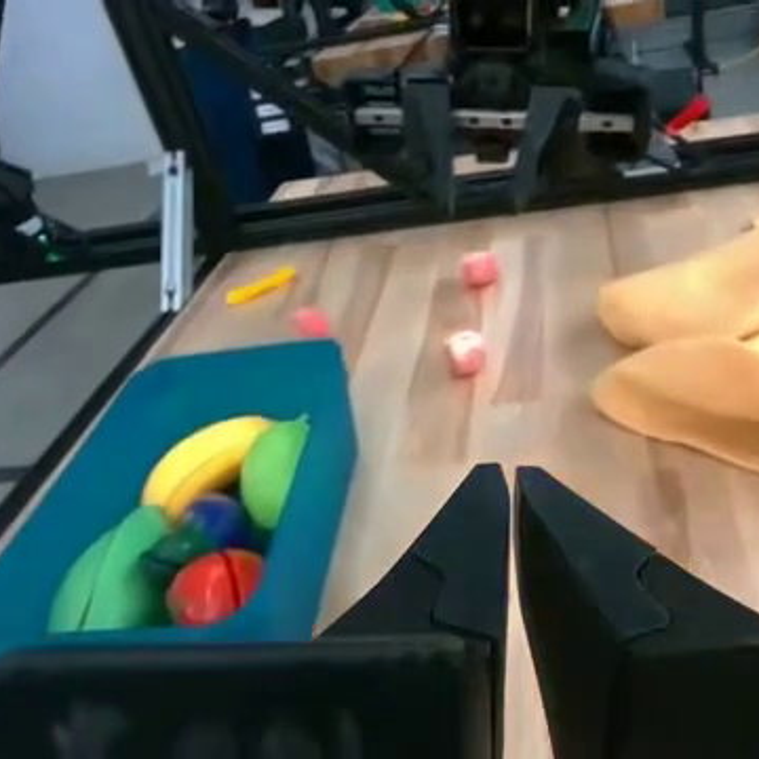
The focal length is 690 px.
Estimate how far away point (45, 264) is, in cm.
73.4
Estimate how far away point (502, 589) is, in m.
0.07
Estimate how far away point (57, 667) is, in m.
0.04
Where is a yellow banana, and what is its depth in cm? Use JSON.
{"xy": [201, 458], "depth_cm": 36.7}
